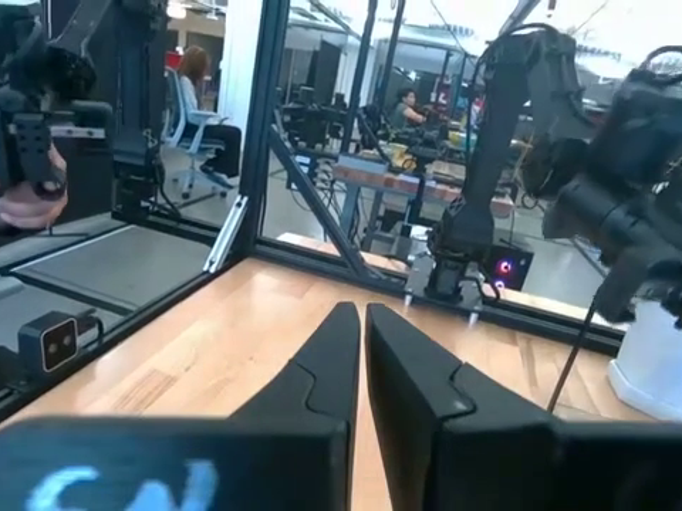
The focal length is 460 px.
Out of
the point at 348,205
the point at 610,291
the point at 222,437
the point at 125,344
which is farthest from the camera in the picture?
the point at 348,205

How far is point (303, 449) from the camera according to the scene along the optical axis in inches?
1.31

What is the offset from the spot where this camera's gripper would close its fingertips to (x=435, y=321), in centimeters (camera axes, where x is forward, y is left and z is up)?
(47.5, -11.3, -6.6)

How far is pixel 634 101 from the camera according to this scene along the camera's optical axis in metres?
0.35

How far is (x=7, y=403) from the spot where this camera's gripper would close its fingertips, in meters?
0.36

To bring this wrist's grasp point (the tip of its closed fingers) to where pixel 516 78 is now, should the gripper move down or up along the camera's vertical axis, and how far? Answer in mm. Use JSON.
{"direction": "up", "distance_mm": 232}

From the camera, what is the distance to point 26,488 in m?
0.03

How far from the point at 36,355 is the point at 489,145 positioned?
541 mm

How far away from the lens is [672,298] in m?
0.33

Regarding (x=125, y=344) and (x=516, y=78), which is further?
(x=516, y=78)

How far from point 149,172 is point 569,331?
24.53 inches

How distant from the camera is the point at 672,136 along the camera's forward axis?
0.34 metres

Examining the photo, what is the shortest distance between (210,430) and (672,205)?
38.4 cm

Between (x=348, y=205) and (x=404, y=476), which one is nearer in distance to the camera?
(x=404, y=476)

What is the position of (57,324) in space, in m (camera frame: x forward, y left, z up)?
(0.370, 0.237, -0.058)

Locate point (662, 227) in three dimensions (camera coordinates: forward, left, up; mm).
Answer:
(326, -223, 19)

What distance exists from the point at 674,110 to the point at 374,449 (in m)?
0.35

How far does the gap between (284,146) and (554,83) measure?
330 mm

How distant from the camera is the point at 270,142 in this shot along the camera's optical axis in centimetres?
61.6

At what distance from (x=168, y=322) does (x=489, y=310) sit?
0.40 meters

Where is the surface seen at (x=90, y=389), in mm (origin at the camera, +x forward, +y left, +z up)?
(377, 213, -114)

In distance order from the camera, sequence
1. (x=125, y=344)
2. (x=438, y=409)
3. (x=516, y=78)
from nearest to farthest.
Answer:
(x=438, y=409) → (x=125, y=344) → (x=516, y=78)

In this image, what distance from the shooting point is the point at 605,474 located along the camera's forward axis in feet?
0.12

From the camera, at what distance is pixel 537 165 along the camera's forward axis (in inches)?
17.34

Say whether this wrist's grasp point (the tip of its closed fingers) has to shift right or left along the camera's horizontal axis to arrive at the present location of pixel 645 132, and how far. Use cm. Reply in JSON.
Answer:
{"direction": "right", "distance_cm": 22.0}

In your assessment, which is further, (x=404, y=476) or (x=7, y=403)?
(x=7, y=403)

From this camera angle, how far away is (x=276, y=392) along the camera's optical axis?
62 mm
